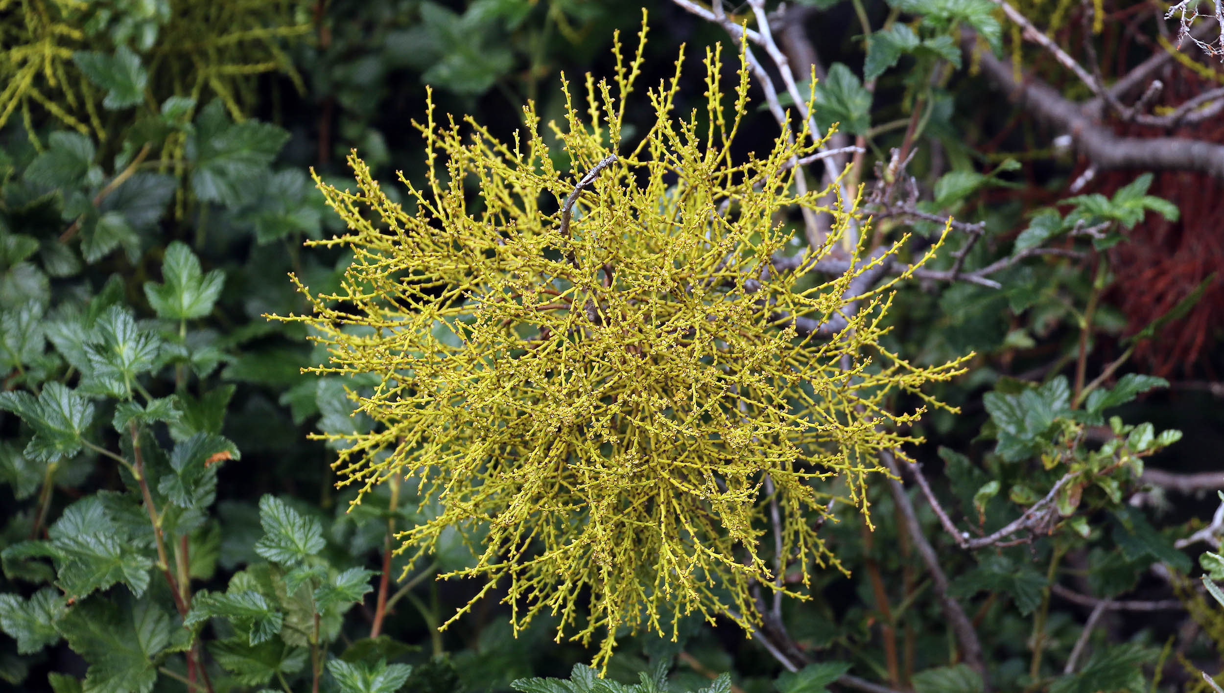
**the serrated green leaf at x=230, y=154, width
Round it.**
roughly 2 inches

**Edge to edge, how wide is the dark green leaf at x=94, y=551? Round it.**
roughly 2 inches

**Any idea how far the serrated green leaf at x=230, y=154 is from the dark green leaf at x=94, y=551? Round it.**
roughly 9 inches

